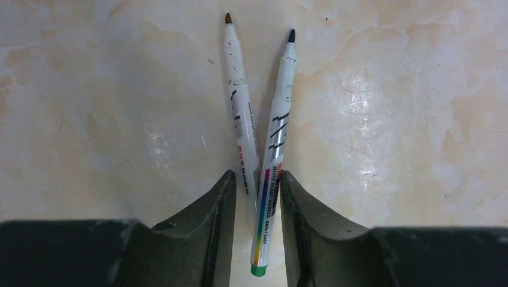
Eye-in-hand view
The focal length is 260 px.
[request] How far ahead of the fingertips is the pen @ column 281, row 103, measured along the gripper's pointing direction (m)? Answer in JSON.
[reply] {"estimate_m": 0.021}
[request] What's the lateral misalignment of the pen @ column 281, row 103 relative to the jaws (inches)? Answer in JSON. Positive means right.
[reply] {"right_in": 0.5}
